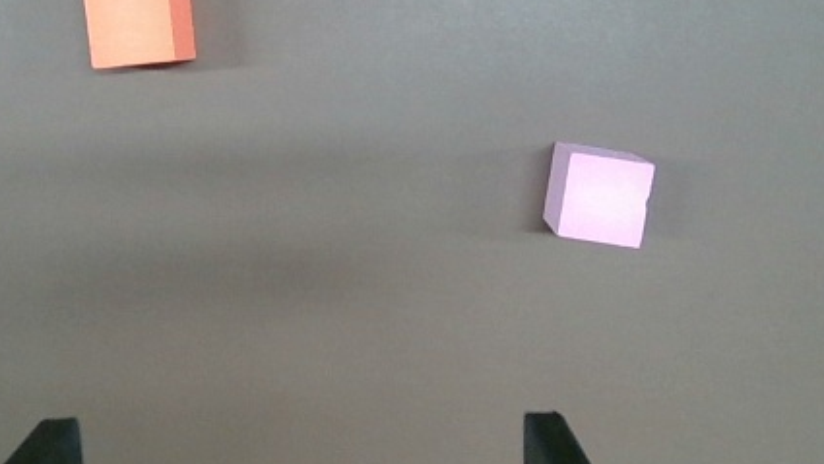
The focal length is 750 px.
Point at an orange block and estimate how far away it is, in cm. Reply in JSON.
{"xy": [138, 24], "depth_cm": 53.2}
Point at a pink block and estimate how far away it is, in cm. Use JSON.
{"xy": [598, 197], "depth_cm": 52.9}
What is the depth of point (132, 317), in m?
0.63
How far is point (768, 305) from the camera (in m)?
0.59
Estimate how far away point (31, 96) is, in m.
0.60
